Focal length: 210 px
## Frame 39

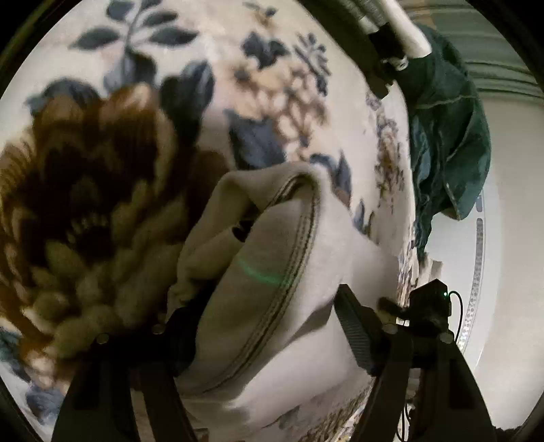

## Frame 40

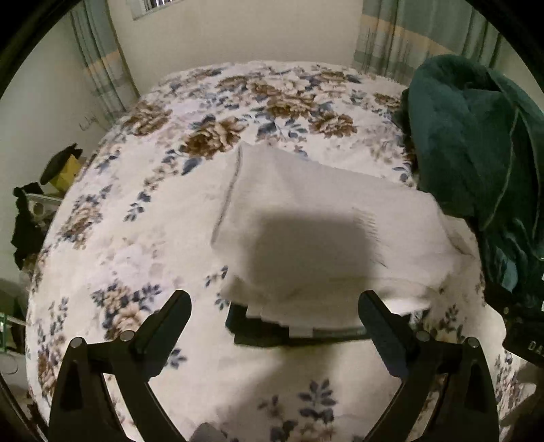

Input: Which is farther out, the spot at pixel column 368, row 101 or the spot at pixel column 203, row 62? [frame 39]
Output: The spot at pixel column 368, row 101.
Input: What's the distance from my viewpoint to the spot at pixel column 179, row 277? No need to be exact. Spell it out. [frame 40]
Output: Two hundred ninety-nine millimetres.
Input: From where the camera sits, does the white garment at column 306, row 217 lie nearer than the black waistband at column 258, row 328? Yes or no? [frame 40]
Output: Yes.
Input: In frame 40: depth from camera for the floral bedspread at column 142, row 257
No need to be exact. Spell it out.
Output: Three hundred twelve millimetres.
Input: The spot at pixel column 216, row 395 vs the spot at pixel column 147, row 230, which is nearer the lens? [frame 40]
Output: The spot at pixel column 216, row 395.
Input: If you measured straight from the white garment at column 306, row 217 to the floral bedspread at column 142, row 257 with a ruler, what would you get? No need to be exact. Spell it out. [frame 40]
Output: Two hundred ninety-nine millimetres.
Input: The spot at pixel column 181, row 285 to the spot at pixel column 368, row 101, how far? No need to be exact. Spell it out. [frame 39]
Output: Three hundred twenty-one millimetres.
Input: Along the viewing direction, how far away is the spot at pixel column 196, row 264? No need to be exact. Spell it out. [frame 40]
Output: Three hundred ten millimetres.
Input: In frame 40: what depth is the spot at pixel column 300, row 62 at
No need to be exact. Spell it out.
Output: Six hundred fifty-two millimetres.
